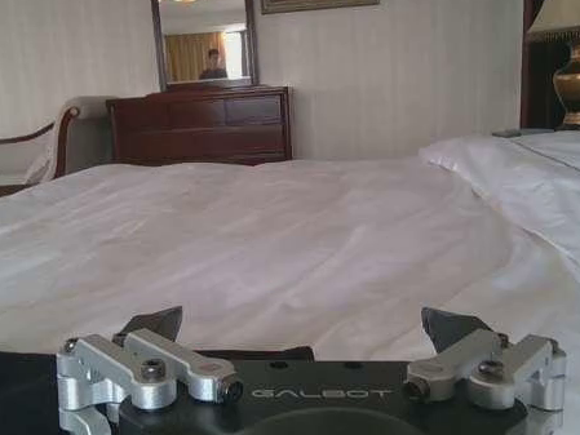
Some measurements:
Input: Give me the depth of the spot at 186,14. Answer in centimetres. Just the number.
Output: 345
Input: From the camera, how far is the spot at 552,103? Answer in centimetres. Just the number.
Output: 332
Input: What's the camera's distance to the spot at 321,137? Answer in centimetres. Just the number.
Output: 363
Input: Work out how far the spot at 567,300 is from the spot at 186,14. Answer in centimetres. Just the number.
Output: 346
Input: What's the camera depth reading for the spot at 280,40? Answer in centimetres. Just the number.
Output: 349
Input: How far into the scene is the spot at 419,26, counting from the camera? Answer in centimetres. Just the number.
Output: 341
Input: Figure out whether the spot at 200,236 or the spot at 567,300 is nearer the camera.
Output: spot at 567,300
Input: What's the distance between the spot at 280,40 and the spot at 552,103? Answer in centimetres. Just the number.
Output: 186
